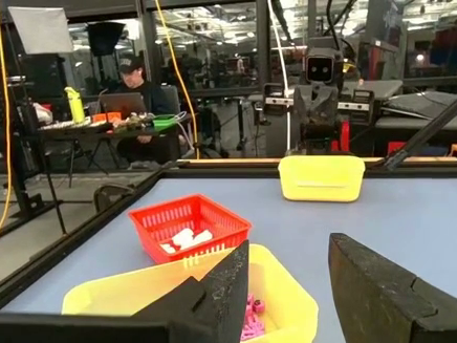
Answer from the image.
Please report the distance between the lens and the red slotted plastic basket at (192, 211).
20.7 inches
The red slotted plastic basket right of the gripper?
no
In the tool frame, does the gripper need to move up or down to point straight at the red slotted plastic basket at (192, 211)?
down
